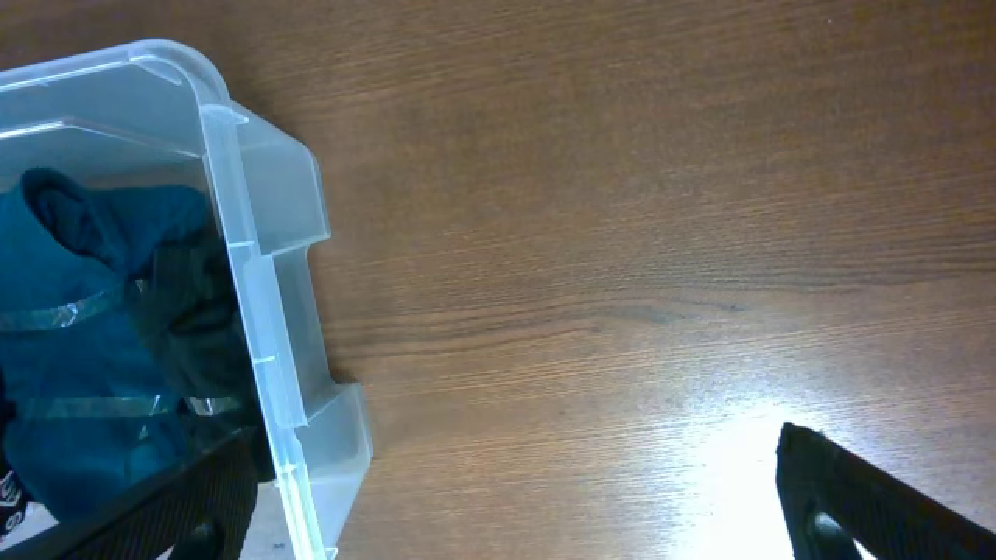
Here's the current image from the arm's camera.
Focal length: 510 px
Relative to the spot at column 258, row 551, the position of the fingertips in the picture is higher.
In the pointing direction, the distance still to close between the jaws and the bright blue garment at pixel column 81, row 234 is 18.5 cm.
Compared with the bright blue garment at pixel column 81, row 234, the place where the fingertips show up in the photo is lower.
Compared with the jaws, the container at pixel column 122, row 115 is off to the left.
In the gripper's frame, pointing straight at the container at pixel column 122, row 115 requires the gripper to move up.
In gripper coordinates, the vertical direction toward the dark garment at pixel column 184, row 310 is down.
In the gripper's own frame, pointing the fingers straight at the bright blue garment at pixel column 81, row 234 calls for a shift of 22.6 cm to the left and 2.0 cm down.
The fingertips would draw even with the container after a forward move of 19.7 cm.
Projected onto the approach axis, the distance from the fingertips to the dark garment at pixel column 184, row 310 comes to 18.2 cm.
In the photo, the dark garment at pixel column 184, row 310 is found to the left of the gripper.
